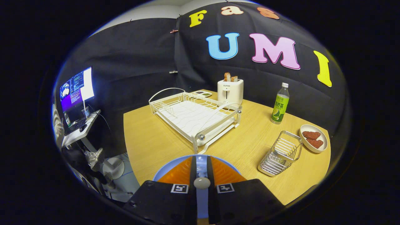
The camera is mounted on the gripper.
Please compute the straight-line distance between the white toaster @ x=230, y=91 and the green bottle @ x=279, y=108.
Roughly 10.3 inches.
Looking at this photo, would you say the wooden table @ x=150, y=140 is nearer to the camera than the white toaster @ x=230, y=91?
Yes.
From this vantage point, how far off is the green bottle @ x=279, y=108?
Roughly 14.2 inches.
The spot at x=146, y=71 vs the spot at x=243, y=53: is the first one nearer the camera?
No.
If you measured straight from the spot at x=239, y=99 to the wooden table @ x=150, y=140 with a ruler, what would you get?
Roughly 19.6 inches.
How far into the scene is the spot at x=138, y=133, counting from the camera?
Roughly 15.3 inches.
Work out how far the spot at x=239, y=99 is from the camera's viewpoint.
Roughly 21.0 inches.
